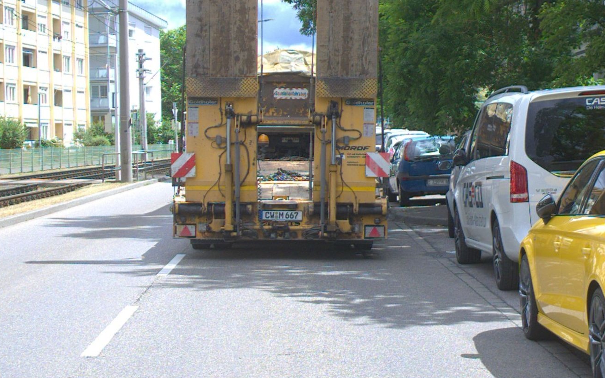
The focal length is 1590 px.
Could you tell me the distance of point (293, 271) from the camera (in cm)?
1742

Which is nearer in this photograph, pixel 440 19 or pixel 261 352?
pixel 261 352

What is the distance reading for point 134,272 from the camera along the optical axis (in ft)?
56.2

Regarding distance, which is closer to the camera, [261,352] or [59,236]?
[261,352]

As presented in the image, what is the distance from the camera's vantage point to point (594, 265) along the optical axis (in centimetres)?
926

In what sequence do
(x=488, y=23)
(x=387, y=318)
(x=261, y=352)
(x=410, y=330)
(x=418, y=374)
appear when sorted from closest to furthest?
(x=418, y=374) < (x=261, y=352) < (x=410, y=330) < (x=387, y=318) < (x=488, y=23)

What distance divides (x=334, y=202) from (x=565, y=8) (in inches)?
402

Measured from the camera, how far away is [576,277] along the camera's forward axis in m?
9.83

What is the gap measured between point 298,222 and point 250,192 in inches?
32.4

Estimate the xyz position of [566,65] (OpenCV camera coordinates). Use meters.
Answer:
(4.24, -1.98, 25.47)

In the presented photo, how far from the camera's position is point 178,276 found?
54.5ft

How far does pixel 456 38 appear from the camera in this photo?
25078 millimetres

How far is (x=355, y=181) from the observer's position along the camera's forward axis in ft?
59.8

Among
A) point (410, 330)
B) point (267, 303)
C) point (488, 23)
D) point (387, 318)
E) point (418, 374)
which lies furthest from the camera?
point (488, 23)

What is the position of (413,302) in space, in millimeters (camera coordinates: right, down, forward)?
(997, 1015, 14319)

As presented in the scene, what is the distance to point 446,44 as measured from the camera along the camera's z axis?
82.9 ft

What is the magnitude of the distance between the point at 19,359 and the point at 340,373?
219cm

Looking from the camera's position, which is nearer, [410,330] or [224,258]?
[410,330]

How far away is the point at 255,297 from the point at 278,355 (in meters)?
3.74

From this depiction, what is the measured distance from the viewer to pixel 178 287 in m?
15.5

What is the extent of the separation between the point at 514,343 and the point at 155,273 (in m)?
6.26

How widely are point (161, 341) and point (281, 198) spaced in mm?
7316

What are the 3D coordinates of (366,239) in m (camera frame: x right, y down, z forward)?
(0.74, 0.58, 18.42)
